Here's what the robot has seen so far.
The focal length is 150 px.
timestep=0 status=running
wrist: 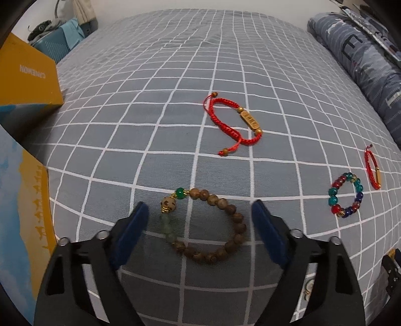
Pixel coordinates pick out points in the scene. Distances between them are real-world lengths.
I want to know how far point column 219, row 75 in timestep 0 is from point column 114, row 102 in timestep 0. Best guess: 171 mm.
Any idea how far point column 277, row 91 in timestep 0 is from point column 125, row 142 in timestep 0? Around 232 mm.
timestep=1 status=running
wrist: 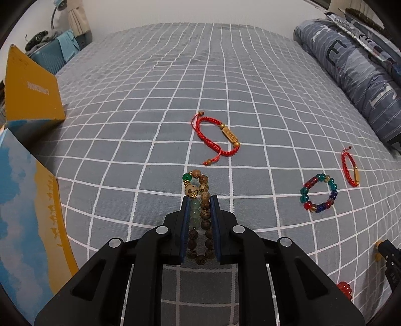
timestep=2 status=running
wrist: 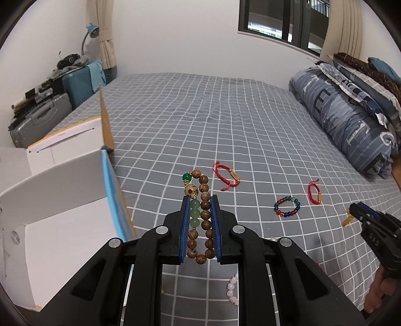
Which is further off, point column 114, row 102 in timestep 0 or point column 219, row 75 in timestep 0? Point column 219, row 75 in timestep 0 is deeper.
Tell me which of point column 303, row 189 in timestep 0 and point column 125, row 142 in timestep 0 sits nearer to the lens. Should be point column 303, row 189 in timestep 0.
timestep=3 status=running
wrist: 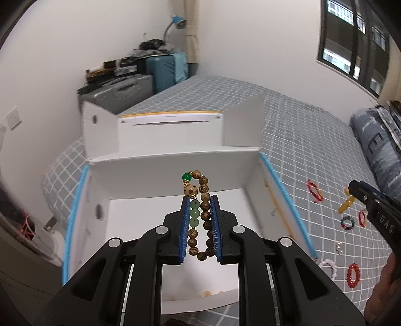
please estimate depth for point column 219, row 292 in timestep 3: The depth is 197 mm.
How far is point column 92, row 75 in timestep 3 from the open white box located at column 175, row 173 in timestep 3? Best guess: 835 mm.
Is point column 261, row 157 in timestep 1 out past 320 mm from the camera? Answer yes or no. no
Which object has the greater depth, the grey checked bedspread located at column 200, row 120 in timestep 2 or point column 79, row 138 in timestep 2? the grey checked bedspread located at column 200, row 120 in timestep 2
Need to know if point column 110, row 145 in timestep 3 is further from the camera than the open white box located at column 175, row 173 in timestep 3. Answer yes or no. yes
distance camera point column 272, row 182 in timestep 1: I'd estimate 165 mm.
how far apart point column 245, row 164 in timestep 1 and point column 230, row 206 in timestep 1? About 57 mm, straight-line.
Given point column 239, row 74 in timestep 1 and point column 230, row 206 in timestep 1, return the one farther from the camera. It's point column 239, row 74 in timestep 1.
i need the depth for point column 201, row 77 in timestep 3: 1115 mm, roughly.
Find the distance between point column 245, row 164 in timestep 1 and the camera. It's 178 mm away.
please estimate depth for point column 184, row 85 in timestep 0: Point column 184, row 85 in timestep 0 sits about 203 mm away.
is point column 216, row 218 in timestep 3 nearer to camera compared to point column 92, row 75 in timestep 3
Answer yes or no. yes
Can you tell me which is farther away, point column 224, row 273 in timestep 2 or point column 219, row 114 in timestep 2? The more distant is point column 219, row 114 in timestep 2.
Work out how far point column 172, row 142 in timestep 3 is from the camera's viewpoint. 478 mm from the camera.
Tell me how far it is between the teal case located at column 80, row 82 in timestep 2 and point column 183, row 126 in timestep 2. Close to 857 mm.
